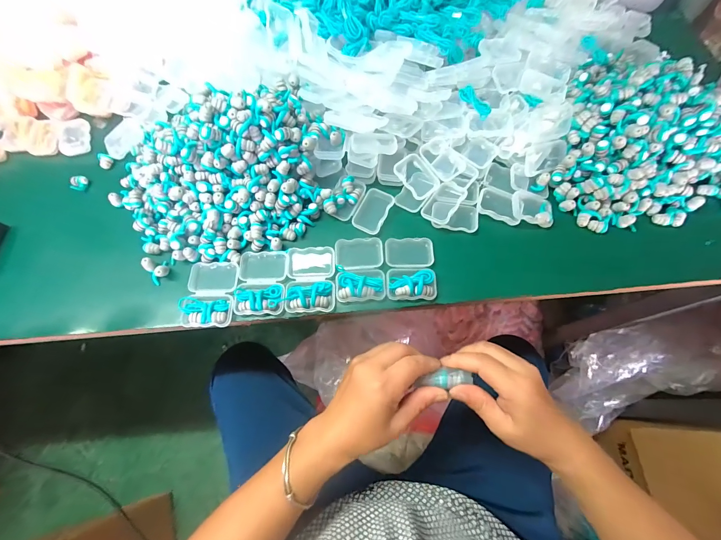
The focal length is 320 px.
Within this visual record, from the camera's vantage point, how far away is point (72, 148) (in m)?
0.441

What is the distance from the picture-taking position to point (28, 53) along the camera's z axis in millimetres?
450

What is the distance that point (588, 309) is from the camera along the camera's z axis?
3.403 ft

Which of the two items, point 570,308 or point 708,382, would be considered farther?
point 570,308

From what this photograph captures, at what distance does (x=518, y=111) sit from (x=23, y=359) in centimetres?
140.0

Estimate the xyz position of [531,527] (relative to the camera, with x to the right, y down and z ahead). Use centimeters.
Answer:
(20.4, 30.8, 38.1)

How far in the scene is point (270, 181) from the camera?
1.238ft

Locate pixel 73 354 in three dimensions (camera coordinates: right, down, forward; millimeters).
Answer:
(-931, 274, 1034)

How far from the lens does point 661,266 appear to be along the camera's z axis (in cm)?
38.0

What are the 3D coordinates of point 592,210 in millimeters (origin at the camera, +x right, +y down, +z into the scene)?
(280, -72, 385)

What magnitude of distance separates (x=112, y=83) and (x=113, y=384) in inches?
40.75

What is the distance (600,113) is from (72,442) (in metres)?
1.557

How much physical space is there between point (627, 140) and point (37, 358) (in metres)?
1.481

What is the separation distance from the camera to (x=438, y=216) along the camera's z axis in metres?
0.400

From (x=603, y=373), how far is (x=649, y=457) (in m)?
0.203

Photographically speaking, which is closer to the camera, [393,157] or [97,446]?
[393,157]

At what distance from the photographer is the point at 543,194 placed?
15.93 inches

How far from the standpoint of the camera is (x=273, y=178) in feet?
1.243

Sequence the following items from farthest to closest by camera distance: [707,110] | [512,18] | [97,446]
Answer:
[97,446]
[512,18]
[707,110]

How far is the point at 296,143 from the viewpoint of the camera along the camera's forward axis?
1.215ft

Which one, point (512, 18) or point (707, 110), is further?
point (512, 18)

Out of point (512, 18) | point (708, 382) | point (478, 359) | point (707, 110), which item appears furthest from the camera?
point (708, 382)

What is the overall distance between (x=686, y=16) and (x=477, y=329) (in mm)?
750
